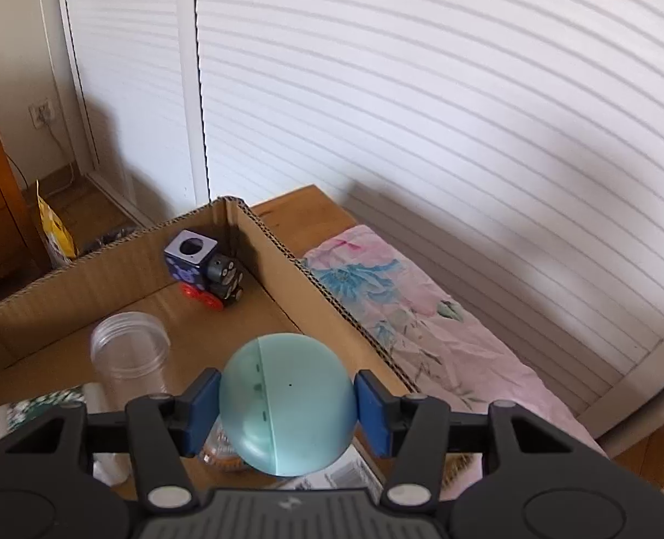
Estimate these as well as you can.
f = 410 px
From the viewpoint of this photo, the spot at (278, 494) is 5.9 centimetres away.
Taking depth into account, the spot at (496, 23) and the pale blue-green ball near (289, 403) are 35.8 centimetres apart.
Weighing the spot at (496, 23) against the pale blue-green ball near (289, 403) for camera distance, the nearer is the pale blue-green ball near (289, 403).
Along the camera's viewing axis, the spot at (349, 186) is 53.8 centimetres out.
